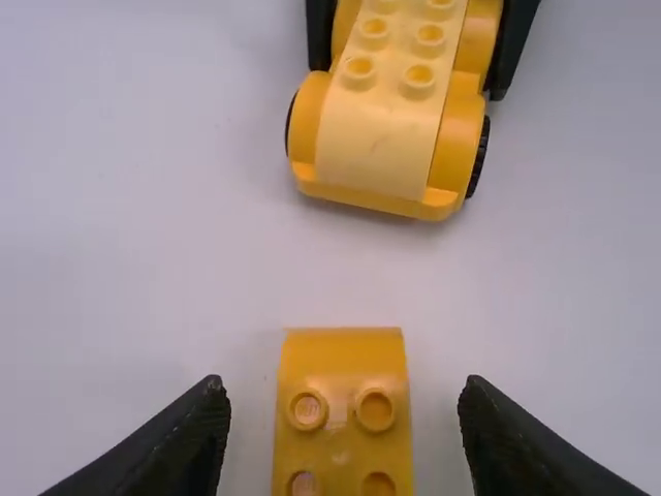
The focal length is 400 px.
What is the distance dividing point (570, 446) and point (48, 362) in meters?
0.143

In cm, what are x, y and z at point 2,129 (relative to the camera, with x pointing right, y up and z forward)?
(-14.2, 5.1, 16.8)

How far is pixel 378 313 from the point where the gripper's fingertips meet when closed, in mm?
36

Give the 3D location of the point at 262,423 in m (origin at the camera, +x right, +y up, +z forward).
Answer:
(-0.022, -0.049, 0.114)

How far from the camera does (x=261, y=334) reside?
125mm

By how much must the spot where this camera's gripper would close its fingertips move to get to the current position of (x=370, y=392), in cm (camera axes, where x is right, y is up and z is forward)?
(0.7, 0.3, -0.3)

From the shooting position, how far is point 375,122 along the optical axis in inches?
4.32

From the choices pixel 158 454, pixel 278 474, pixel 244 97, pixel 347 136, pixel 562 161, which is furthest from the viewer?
pixel 244 97

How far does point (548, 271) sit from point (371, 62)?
3.31 inches

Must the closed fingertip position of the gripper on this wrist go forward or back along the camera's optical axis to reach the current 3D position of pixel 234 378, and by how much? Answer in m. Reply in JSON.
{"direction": "forward", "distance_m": 0.025}

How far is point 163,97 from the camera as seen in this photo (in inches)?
6.67

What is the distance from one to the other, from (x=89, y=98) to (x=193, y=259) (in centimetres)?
9.7

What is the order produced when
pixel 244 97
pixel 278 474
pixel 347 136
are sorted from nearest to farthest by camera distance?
pixel 278 474 < pixel 347 136 < pixel 244 97

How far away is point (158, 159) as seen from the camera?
15.6 centimetres

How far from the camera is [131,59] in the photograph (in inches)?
7.10

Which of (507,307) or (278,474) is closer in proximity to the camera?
(278,474)

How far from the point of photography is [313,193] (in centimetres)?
13.1

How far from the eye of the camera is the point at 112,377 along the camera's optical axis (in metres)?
0.122

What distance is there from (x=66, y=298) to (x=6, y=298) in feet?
0.070

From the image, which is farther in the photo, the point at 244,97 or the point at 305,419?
the point at 244,97

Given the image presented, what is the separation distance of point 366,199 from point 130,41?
5.76 inches

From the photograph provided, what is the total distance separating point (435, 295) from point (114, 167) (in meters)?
0.130

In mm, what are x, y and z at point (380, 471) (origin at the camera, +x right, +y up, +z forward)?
(9, -48, 88)

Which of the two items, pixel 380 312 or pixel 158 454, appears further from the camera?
pixel 380 312

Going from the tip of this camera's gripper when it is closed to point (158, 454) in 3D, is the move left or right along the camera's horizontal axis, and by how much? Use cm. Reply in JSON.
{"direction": "left", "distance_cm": 2.8}

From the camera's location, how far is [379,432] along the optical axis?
90 mm

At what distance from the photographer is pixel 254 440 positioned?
11.3cm
